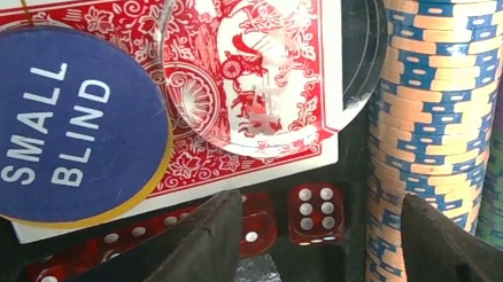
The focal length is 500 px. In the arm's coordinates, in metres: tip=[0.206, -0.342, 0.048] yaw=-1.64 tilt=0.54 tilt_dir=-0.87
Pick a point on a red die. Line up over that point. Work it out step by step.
Red die: pixel (315, 201)
Going straight down, the gripper lands at: (306, 189)
Gap right in the image ≈ 0.002 m
Gap up in the image ≈ -0.005 m
Image right, in the arm's axes = (cos(yaw), sin(yaw)) = (cos(-1.64), sin(-1.64)) = (-0.069, -0.998)
Image up, in the arm's axes = (-sin(yaw), cos(yaw)) = (0.998, -0.069)
Move = gap right * image right + gap up * image up = 0.002 * (-0.069, -0.998) + (-0.005) * (0.998, -0.069) = (-0.005, -0.002) m
Target = tip + move = (0.206, -0.342) + (-0.005, -0.002) = (0.201, -0.344) m
Length of the move = sqrt((-0.005)^2 + (-0.002)^2) = 0.005 m
Already lined up (within 0.02 m)? 0.005 < 0.02, so yes
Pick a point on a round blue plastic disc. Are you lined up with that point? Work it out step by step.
Round blue plastic disc: pixel (48, 132)
Going straight down, the gripper lands at: (306, 189)
Gap right in the image ≈ -0.064 m
Gap up in the image ≈ 0.038 m
Image right, in the arm's axes = (cos(yaw), sin(yaw)) = (cos(-1.64), sin(-1.64)) = (-0.069, -0.998)
Image up, in the arm's axes = (-sin(yaw), cos(yaw)) = (0.998, -0.069)
Move = gap right * image right + gap up * image up = -0.064 * (-0.069, -0.998) + 0.038 * (0.998, -0.069) = (0.042, 0.061) m
Target = tip + move = (0.206, -0.342) + (0.042, 0.061) = (0.248, -0.281) m
Length of the move = sqrt(0.042^2 + 0.061^2) = 0.074 m
Lined up (within 0.02 m)? 0.074 >= 0.02, so no
